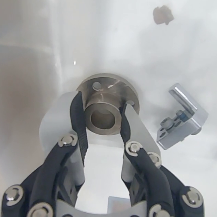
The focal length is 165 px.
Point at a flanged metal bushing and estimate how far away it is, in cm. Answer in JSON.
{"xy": [113, 86], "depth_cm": 12.5}
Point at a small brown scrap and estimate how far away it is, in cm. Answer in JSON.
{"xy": [161, 15], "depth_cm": 10.5}
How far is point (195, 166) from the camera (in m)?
0.163
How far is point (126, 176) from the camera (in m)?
0.092
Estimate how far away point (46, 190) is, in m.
0.071
